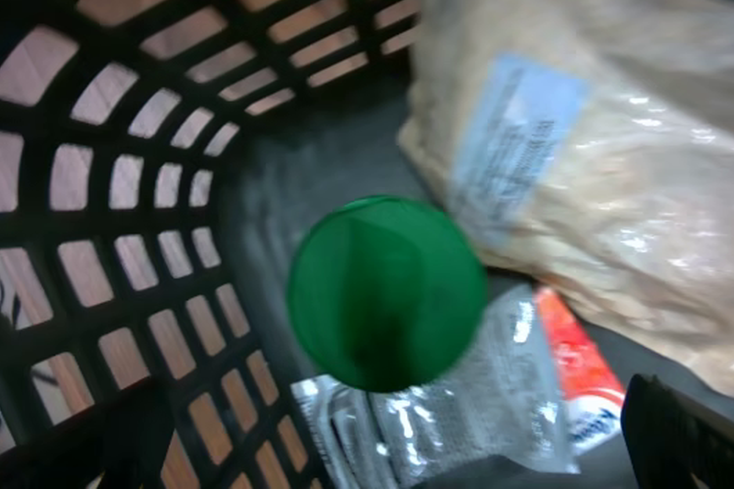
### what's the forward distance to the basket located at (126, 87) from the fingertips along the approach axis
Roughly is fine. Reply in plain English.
Still 3 inches.

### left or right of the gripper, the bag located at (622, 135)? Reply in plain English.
Going by the photo, right.

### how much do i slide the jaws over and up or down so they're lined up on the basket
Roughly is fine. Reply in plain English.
Adjust 3 inches to the left and 2 inches up.

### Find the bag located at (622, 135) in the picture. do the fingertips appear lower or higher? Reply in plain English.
In the picture, the fingertips appear lower than the bag located at (622, 135).

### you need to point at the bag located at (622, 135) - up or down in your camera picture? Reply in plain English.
It has to go up to point at the bag located at (622, 135).

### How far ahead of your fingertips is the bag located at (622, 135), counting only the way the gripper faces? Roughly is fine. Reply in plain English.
3 inches more.

